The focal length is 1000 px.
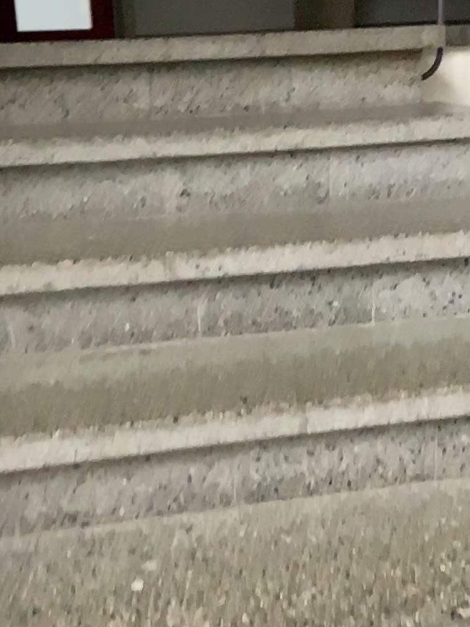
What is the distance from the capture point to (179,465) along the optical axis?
1393 mm

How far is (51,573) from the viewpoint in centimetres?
131

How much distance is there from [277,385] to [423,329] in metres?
0.33

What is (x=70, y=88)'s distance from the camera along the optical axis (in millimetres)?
2124

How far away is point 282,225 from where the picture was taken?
71.2 inches

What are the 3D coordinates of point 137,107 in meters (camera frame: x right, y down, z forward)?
(-0.21, -0.43, 2.11)

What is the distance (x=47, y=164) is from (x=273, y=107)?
0.55 m

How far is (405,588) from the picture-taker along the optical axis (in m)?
1.25

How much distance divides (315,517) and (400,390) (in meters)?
0.22

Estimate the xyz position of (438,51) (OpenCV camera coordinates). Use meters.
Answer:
(0.44, -0.57, 2.18)

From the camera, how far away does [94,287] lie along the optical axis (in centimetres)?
160

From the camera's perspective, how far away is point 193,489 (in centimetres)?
141

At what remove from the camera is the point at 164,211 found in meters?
1.84

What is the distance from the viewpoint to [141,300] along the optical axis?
1631 millimetres

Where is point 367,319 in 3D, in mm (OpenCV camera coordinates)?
(226, 10, 1717)
